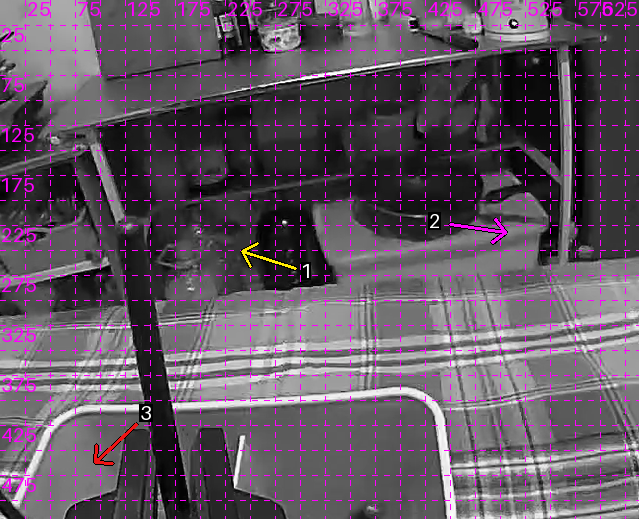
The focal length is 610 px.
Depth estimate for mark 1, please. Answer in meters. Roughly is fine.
1.7
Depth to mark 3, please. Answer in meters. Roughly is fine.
0.2
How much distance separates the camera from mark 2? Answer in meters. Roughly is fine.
1.3
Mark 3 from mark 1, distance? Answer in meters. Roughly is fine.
1.5
